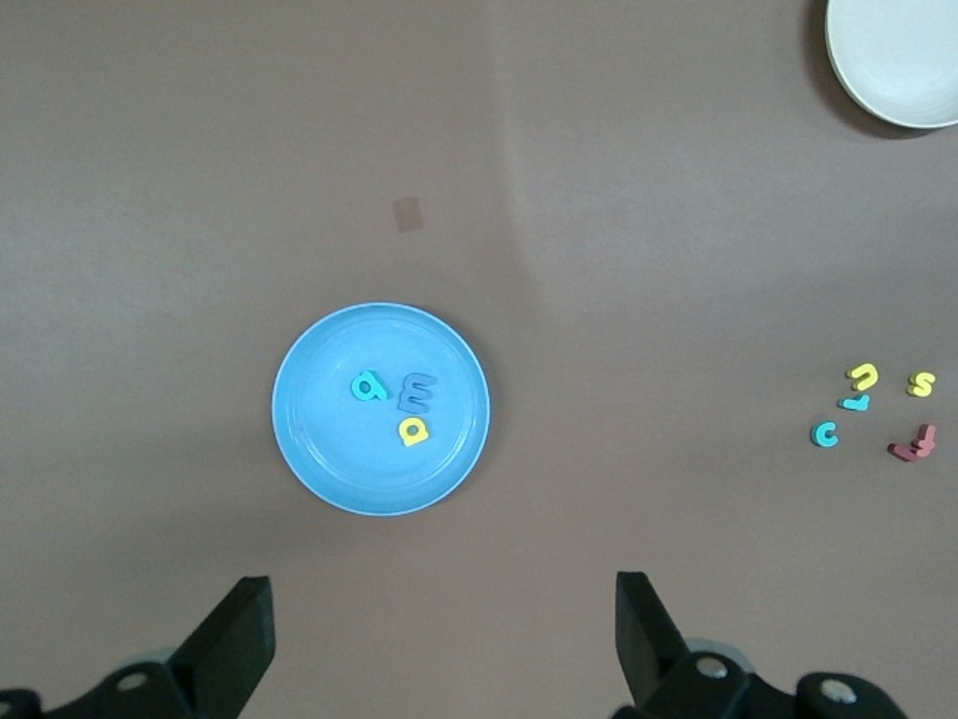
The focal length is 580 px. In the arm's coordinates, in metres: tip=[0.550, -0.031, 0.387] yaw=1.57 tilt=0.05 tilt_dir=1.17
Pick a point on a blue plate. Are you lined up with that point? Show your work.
Blue plate: pixel (322, 450)
Going straight down, the gripper lands at: (455, 388)
Error right in the picture ≈ -0.127 m
Error up in the picture ≈ -0.054 m
Picture right, in the arm's axes = (cos(yaw), sin(yaw)) = (cos(1.57), sin(1.57)) = (0.001, 1.000)
Picture up, in the arm's axes = (-sin(yaw), cos(yaw)) = (-1.000, 0.001)
Move = error right * picture right + error up * picture up = -0.127 * (0.001, 1.000) + (-0.054) * (-1.000, 0.001) = (0.054, -0.127) m
Goal = tip + move = (0.550, -0.031) + (0.054, -0.127) = (0.604, -0.158) m
Length of the move = sqrt(0.054^2 + (-0.127)^2) = 0.138 m
Lined up (within 0.02 m)? 0.138 >= 0.02, so no
